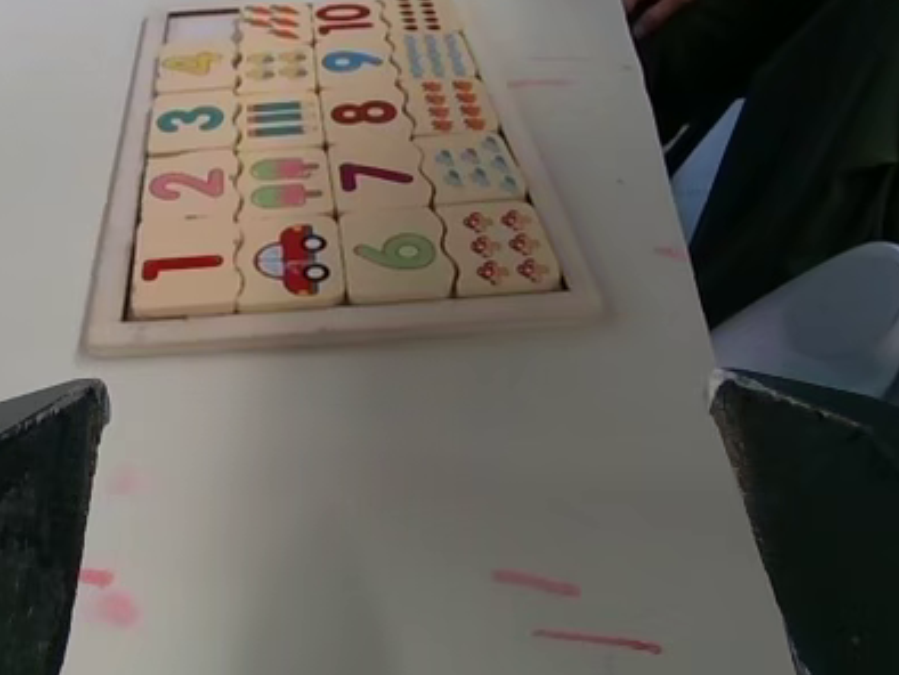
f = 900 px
camera to the puzzle board distance pls
(Unit: mm) Return JSON.
Answer:
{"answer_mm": 266}
camera to the tile at (395, 254) distance pls
(Unit: mm) Return JSON.
Answer:
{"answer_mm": 241}
Can the hand, opened 50 millimetres, get around the tile at (395, 254)? Return JSON.
Answer:
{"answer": true}
how far the puzzle board at (334, 181) from the tile at (395, 254)
(Unit: mm) Return JSON.
Answer:
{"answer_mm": 38}
